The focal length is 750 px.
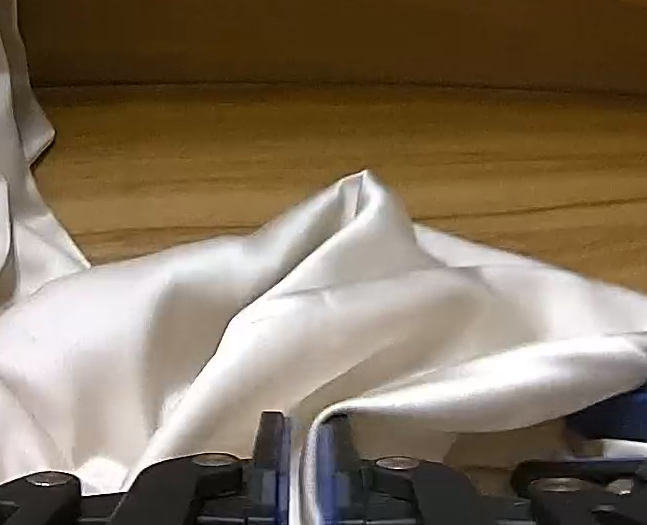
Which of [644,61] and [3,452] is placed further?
[644,61]

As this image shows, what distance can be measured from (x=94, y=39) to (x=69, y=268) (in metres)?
0.124

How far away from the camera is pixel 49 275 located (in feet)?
0.837

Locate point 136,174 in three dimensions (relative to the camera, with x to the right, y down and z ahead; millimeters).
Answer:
(-79, -37, 312)

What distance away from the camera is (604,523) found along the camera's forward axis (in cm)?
8.5

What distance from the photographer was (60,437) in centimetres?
20.4

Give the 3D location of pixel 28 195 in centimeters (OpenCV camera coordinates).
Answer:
(-11.4, -2.6, 27.6)

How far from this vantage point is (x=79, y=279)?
23.6 centimetres

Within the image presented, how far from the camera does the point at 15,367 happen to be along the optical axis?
0.212 meters

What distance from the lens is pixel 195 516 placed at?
0.090 m

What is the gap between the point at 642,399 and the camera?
0.219 metres

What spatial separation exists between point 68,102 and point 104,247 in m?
0.091

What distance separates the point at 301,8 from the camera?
0.346 metres

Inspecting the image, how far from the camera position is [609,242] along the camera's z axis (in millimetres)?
357

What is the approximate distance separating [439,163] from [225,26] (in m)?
0.123

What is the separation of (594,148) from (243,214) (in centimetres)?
21.6

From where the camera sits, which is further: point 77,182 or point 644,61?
point 644,61

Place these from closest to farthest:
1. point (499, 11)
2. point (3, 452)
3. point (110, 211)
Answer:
point (3, 452) < point (110, 211) < point (499, 11)

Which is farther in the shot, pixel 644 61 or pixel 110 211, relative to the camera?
pixel 644 61

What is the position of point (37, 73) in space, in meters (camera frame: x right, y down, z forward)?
(-0.134, -0.088, 0.328)

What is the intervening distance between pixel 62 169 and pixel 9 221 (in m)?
0.055

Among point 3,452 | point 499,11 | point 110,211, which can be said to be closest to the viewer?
point 3,452

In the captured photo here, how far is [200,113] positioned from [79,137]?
6.0 centimetres
